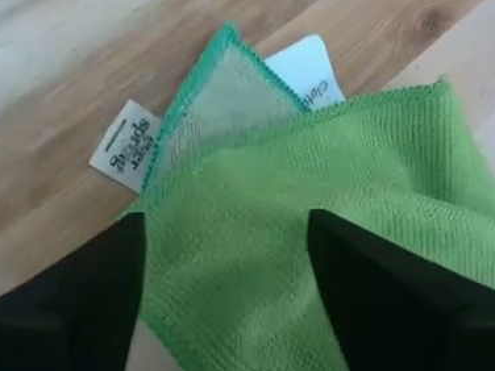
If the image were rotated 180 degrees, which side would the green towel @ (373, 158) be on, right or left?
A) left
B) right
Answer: A)
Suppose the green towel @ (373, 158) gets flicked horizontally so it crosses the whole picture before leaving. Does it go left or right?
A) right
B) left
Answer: B)
